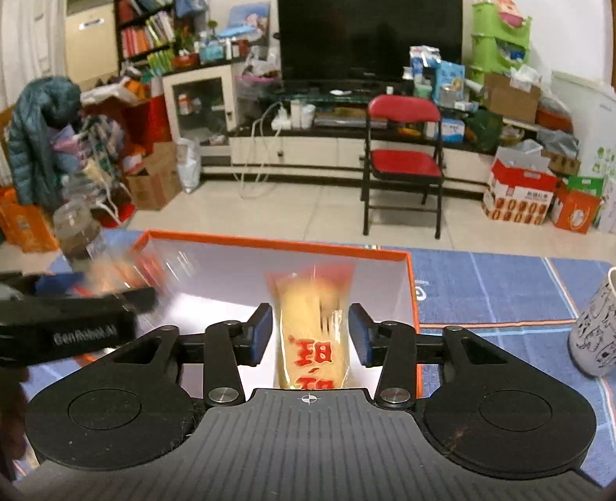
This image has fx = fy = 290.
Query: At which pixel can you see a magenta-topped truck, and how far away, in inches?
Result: no magenta-topped truck in this image
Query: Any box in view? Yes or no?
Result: yes
